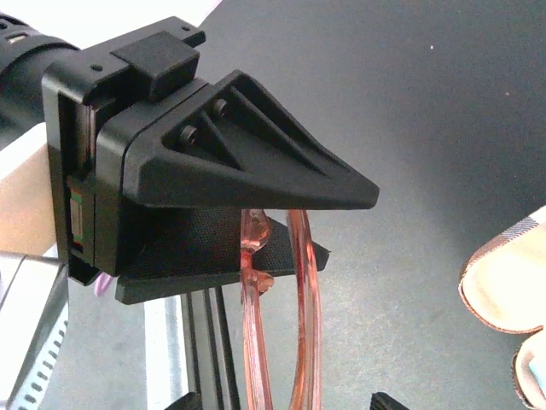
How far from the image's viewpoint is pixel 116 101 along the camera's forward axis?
0.111 meters

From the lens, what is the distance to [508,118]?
0.254m

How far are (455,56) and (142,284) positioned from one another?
0.960 ft

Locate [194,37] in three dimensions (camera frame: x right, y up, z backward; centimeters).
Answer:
(-2.9, 6.2, -13.6)

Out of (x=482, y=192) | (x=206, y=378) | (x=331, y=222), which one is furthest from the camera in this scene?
(x=206, y=378)

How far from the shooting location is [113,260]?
0.125m

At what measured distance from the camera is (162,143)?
10.7 cm

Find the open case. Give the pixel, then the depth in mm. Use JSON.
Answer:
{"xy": [537, 273], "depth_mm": 191}

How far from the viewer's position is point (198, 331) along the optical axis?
395 mm

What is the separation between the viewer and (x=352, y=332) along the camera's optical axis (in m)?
0.284

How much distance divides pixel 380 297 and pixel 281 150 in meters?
0.182

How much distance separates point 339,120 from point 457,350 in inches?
8.61

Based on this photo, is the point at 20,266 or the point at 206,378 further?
the point at 206,378

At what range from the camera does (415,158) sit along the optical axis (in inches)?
11.48

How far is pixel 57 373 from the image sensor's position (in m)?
0.576

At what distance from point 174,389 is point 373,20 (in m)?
0.429

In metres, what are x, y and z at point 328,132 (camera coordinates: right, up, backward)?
(0.055, 0.070, -0.358)

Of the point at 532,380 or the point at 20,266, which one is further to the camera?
the point at 532,380
